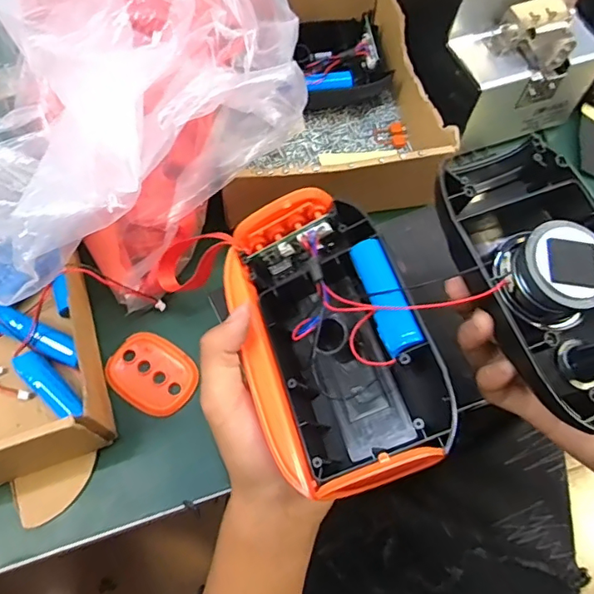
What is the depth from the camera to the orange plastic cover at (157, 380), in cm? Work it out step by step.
Edges: (121, 344), (186, 404)
Physical size across the line of sight ~ 6.2 cm
Apparent size = sqrt((186 - 121)**2 + (404 - 344)**2) = 88 px
Focal length ~ 510 px
Distance = focal length * physical size / apparent size = 510 * 6.2 / 88 = 35.9 cm
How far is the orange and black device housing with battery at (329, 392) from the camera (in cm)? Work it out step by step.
Edges: (278, 198), (387, 483)
Physical size across the line of sight ~ 17.5 cm
Apparent size = sqrt((387 - 278)**2 + (483 - 198)**2) = 305 px
Distance = focal length * physical size / apparent size = 510 * 17.5 / 305 = 29.3 cm
